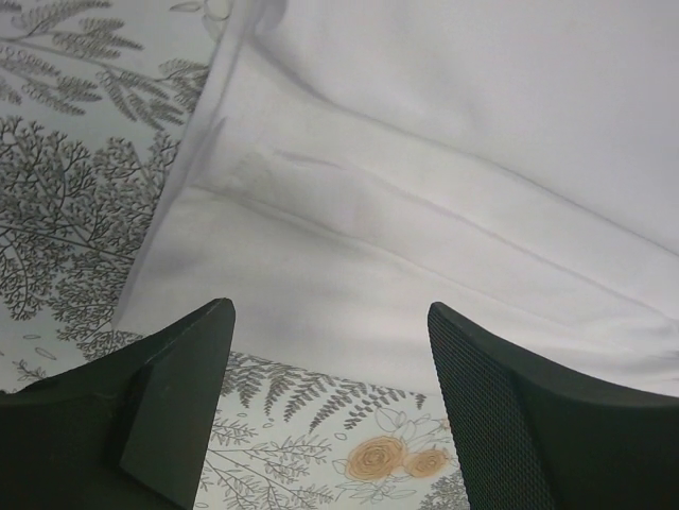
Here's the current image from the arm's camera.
deeper object, the point at [270, 452] vs the point at [71, 379] = the point at [270, 452]
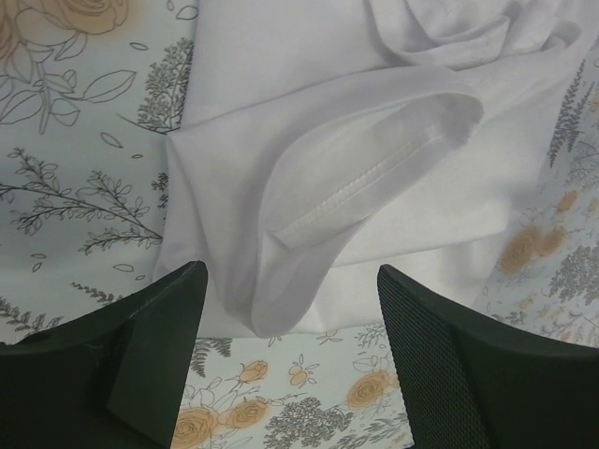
deeper object, the point at [227, 415] vs the point at [169, 106] = the point at [227, 415]
